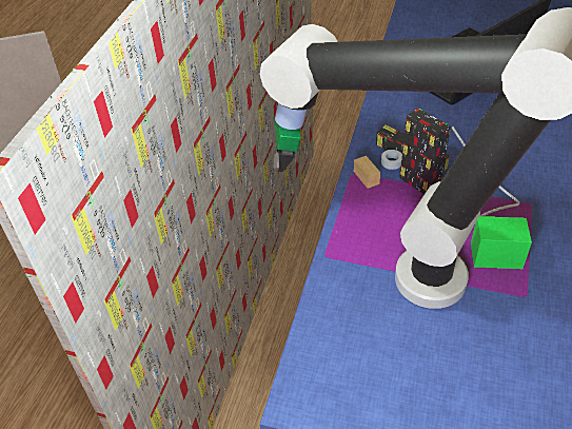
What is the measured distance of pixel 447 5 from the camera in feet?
6.995

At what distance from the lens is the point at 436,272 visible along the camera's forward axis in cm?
128.4

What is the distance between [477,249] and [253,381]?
108.7 cm

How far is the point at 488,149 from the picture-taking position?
1023 millimetres

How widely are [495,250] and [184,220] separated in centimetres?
69.4

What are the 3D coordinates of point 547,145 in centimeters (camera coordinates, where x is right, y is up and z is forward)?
(64.8, 17.0, 164.4)

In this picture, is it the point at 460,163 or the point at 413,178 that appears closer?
the point at 460,163

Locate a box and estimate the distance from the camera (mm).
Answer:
[423,150], 1461 mm

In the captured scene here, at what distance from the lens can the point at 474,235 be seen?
1394mm

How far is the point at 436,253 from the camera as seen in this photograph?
1.213 m

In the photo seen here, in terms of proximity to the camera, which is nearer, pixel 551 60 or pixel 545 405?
pixel 551 60

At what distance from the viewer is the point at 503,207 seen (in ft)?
4.909

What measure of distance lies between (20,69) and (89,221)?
4.821ft

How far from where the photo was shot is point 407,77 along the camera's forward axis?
1.037 m

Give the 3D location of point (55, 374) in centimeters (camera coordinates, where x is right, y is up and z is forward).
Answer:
(-77.7, -53.9, 224.1)

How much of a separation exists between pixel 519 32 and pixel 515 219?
645 mm

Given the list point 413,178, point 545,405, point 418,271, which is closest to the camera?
point 545,405

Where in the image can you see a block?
(367, 172)

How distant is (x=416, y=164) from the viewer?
4.946ft
